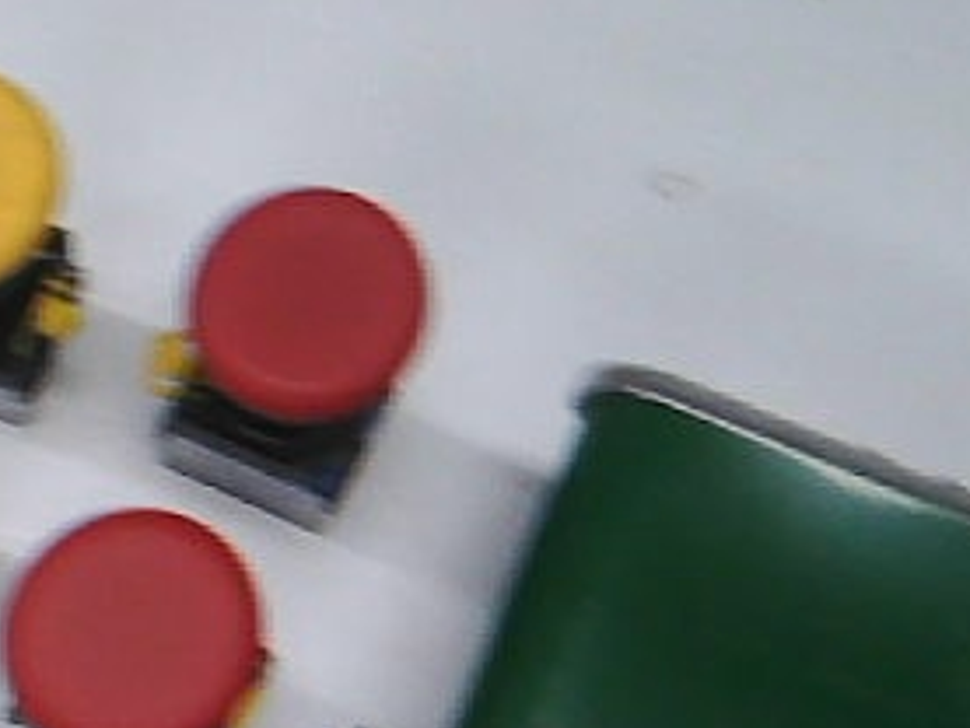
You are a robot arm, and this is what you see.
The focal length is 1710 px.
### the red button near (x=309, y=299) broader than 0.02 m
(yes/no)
Yes

